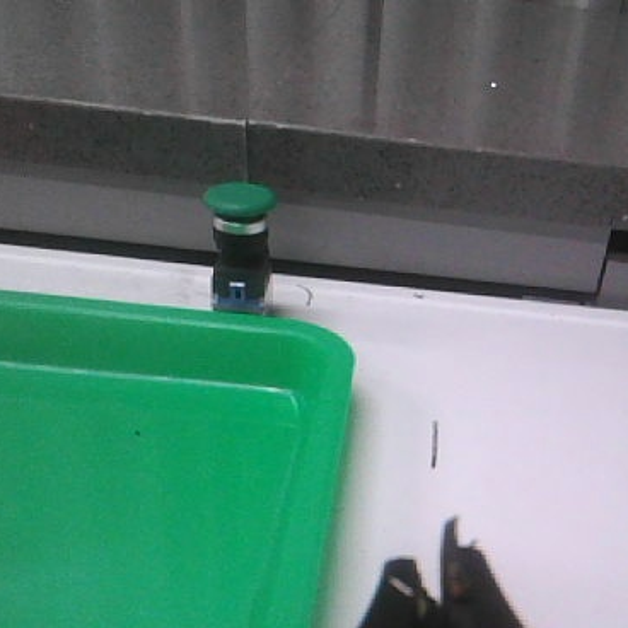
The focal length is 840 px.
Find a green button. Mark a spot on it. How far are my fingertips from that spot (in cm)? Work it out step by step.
Where the fingertips would meet: at (442, 620), depth ≈ 11.7 cm
Green button: at (234, 200), depth ≈ 43.7 cm
Ahead = object depth − fingertip depth = 43.7 − 11.7 = 32.0 cm
Right of the fingertips ≈ -10.0 cm
Down from the fingertips ≈ -13.0 cm
Straight-line distance = √(ahead² + right² + down²) = √(32.0² + (-10.0)² + (-13.0)²) = 36.0 cm
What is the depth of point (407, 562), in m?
0.107
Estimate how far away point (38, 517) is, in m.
0.326
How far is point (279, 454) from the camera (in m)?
0.379
